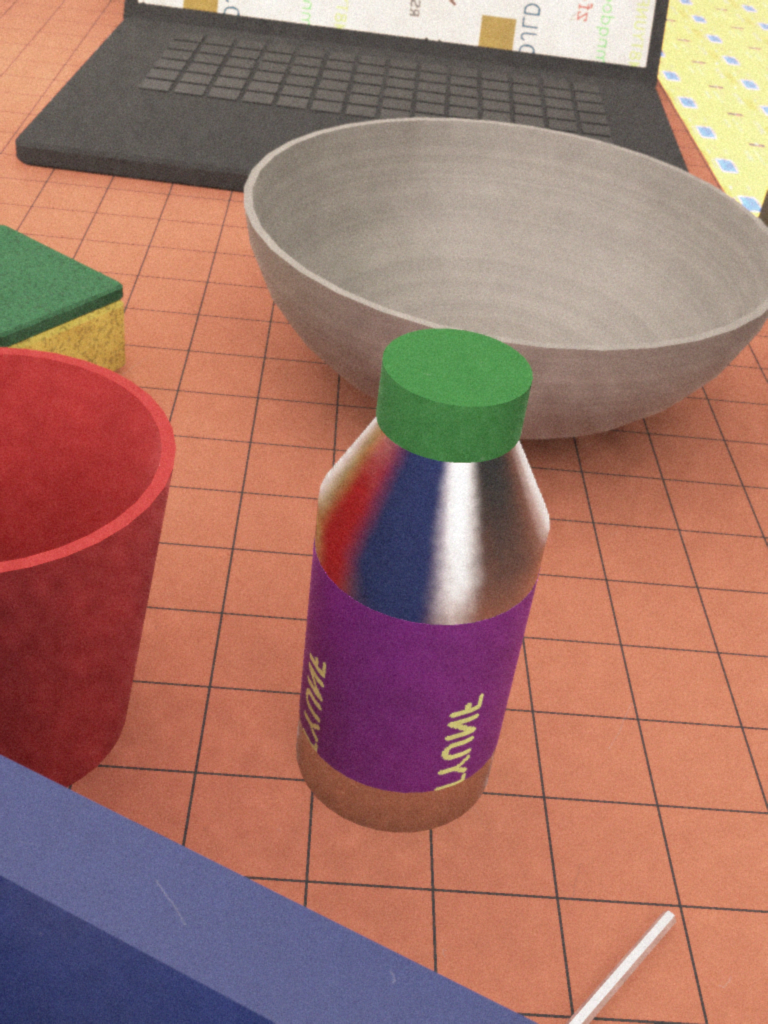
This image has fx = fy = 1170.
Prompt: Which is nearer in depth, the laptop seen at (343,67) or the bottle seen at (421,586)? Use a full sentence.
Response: Of the bottle seen at (421,586) and the laptop seen at (343,67), the one nearer the lens is the bottle.

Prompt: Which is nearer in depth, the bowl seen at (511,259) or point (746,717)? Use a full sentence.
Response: Of point (746,717) and the bowl seen at (511,259), the one nearer the lens is point (746,717).

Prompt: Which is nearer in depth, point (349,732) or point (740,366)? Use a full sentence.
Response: Of point (740,366) and point (349,732), the one nearer the lens is point (349,732).

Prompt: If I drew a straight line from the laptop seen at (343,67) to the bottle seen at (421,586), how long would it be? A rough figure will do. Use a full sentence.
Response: The segment joining the laptop seen at (343,67) and the bottle seen at (421,586) has a length of 22 inches.

